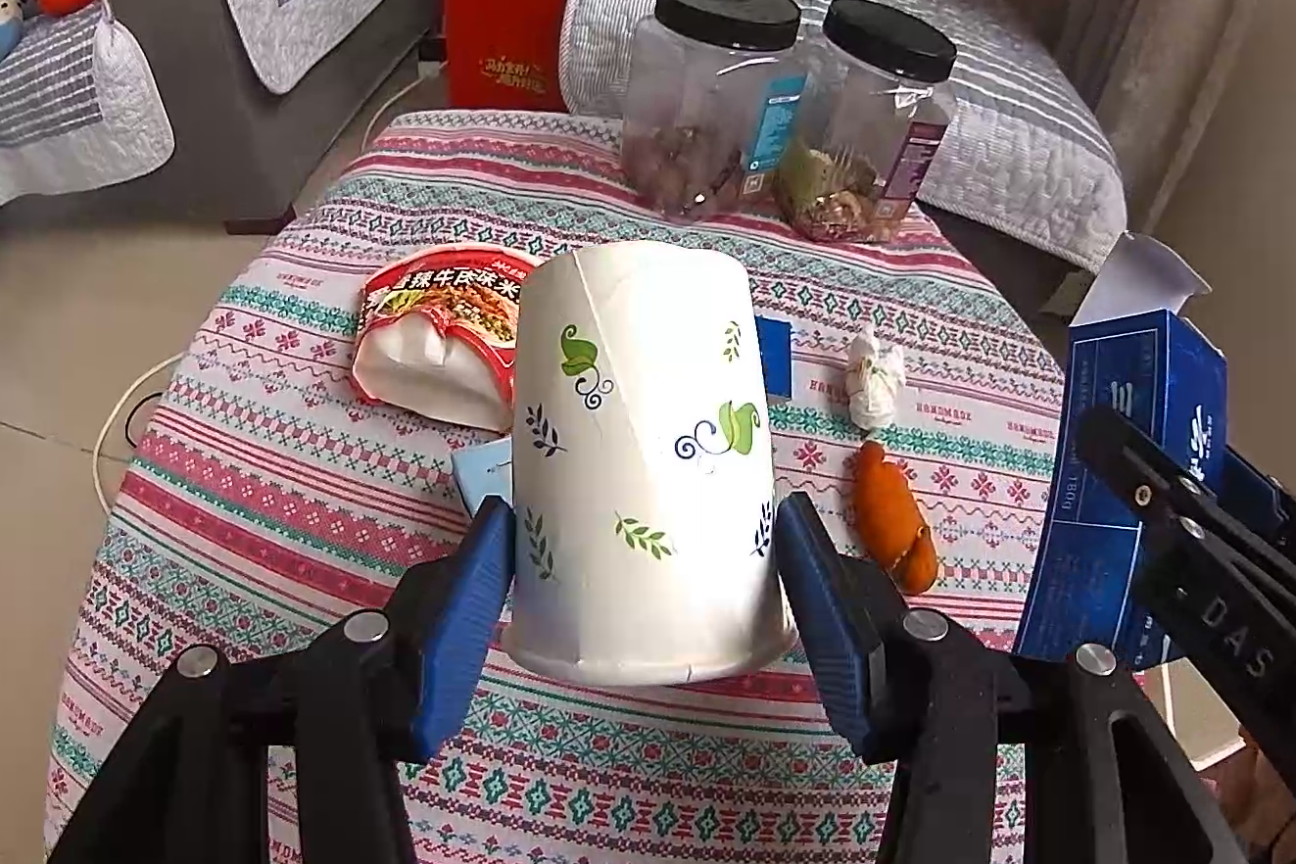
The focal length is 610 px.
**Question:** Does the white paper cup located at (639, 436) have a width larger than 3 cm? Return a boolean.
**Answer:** true

